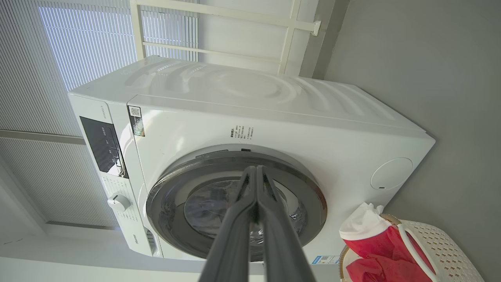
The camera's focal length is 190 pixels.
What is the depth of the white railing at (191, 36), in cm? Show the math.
True span ≈ 74.2 cm
Edges: (134, 36), (292, 36)
Span in the image = 292 - 134 = 158 px
Distance from the camera = focal length * true span / span in the image = 190 * 74.2 / 158 = 89.2 cm
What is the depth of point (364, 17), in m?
0.708
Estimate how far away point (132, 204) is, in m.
0.508
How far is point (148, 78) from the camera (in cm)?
47.0
